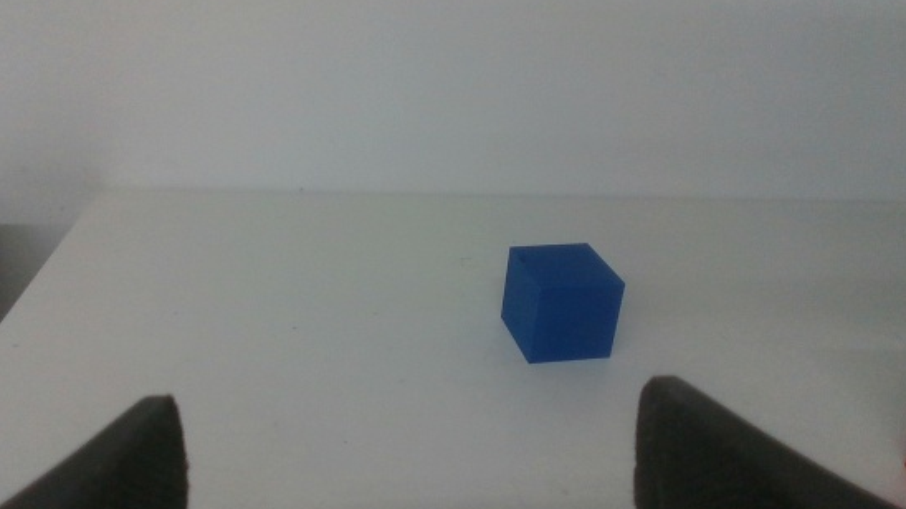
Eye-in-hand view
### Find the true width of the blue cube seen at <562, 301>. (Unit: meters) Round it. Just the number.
0.07

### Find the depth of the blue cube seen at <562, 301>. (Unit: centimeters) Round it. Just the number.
42

